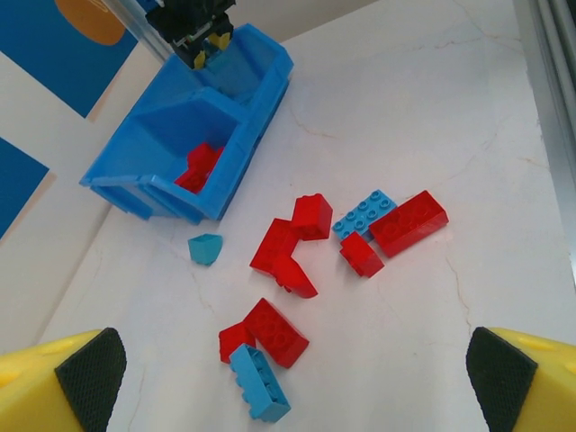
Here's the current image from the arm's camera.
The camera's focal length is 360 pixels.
> Does `assert z(the small teal brick near <204, 247>) >= z(the light blue lego near <265, 396>)` pass, with z the distance along the camera's optical axis?
yes
> Supposing the image were spun a quarter turn twice, would the red lego near <420, 216> lie to the left or right of the light blue lego near <265, 396>?
left
> If the robot's leftward approach in the camera view was meant to end in line with the small teal brick near <204, 247>, which error did it make, stopped short or overshot?
stopped short
> If you number the objects in this photo along a horizontal line so that the light blue lego near <265, 396> gets a larger number than the red lego near <420, 216>, do you start counting from the left or right?
right
> Plotting raw top-origin pixel (x, y) centers on a standard y-up chart, which point sits nearer the chart's bottom, the small teal brick near <204, 247> or the light blue lego near <265, 396>?
the small teal brick
